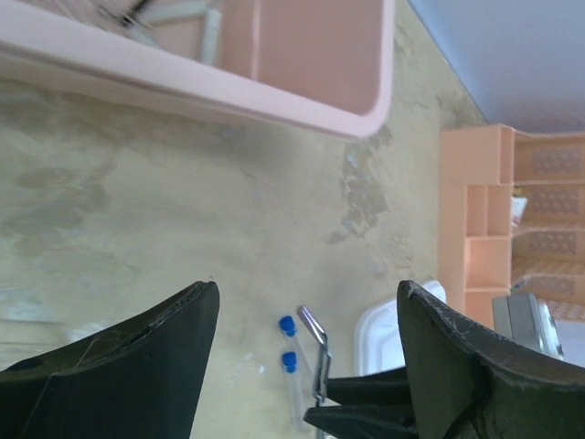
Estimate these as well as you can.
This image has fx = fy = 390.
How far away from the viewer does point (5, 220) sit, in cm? about 22.4 cm
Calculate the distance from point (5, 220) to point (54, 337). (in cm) about 7.2 cm
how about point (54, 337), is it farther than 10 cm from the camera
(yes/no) yes
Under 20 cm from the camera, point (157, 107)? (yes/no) no
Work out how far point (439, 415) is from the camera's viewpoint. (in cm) about 9.2 cm
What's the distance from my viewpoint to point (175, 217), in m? about 0.292 m
